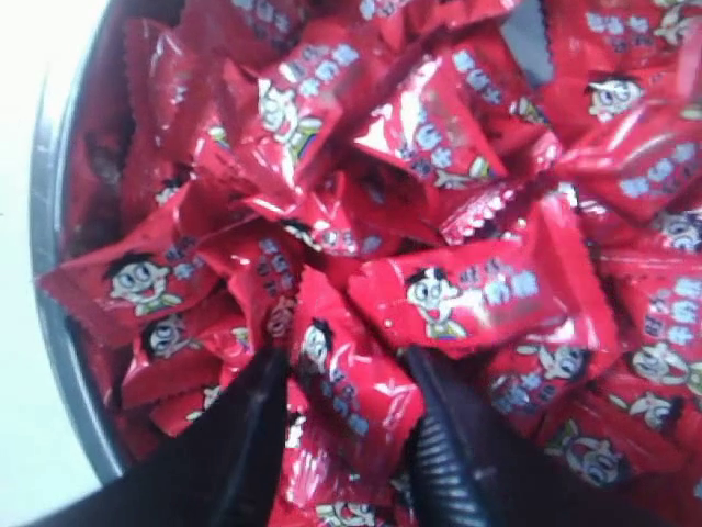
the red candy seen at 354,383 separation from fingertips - 0.2 inches
